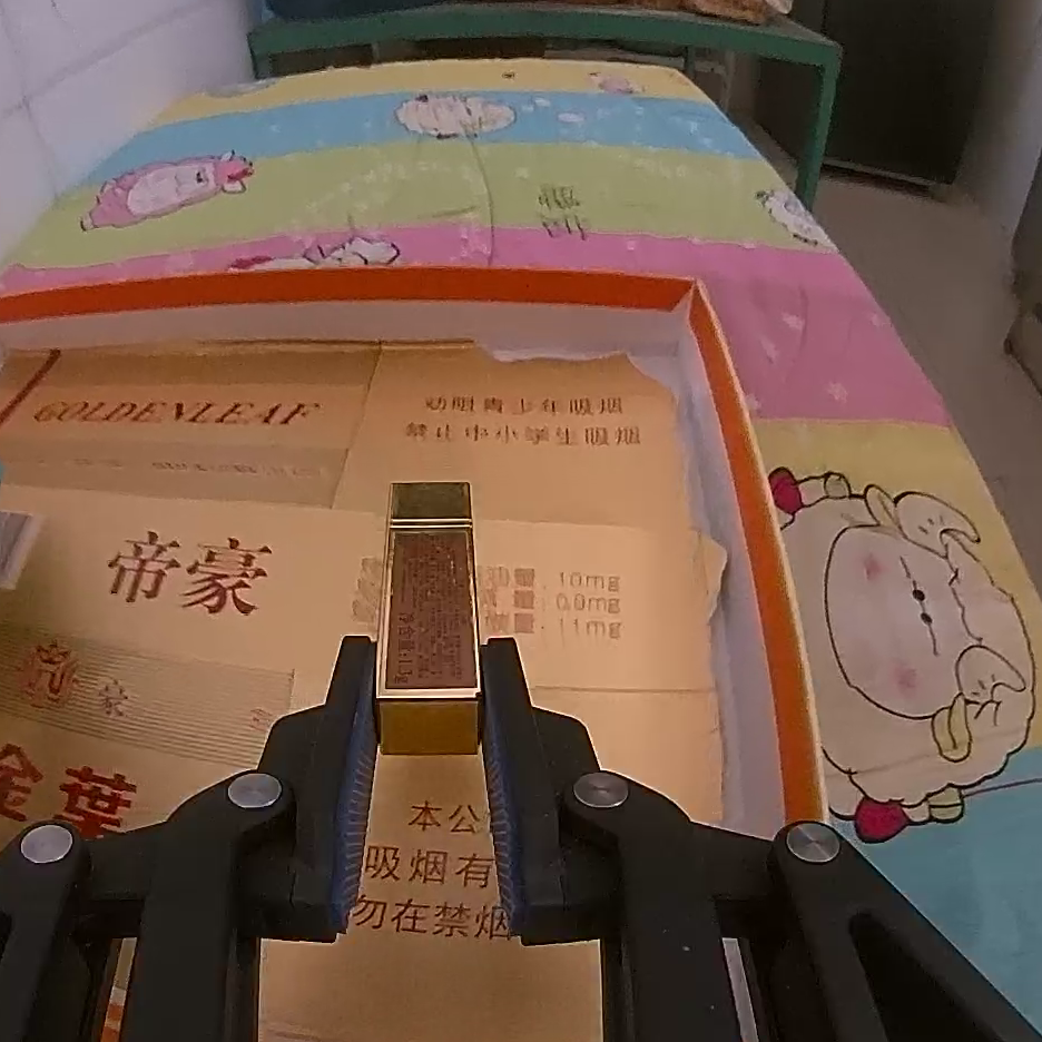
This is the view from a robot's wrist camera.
Farther one, the slim gold box seen at (431, 609) or the cartoon-print quilt seen at (893, 609)?
The cartoon-print quilt.
Taking depth into account, what's the distance between the slim gold box seen at (431, 609) and the orange-rimmed tray seen at (737, 431)?
10.3 cm.
I need the width of the slim gold box seen at (431, 609).
1.7 cm.
